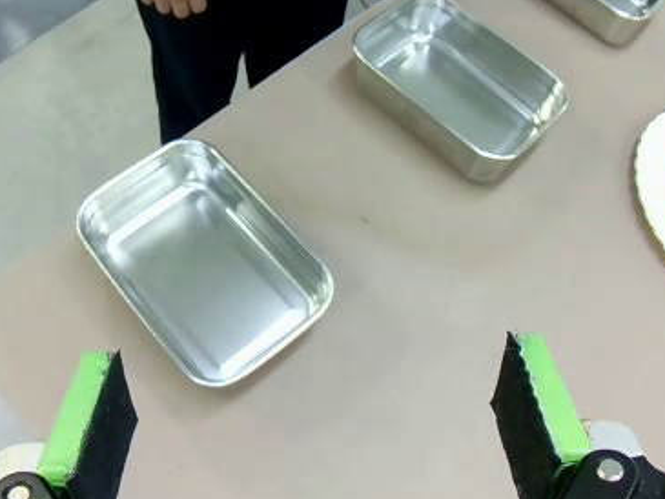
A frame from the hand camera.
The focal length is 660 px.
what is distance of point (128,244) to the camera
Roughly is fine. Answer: 52 centimetres
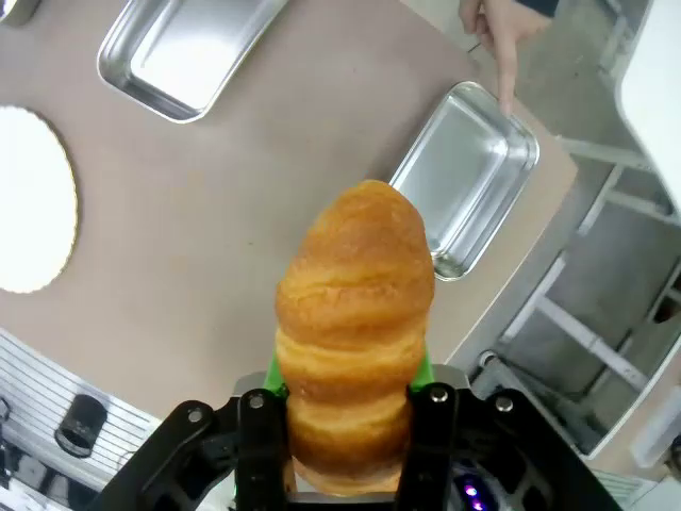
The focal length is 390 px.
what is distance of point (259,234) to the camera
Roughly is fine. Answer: 40 centimetres
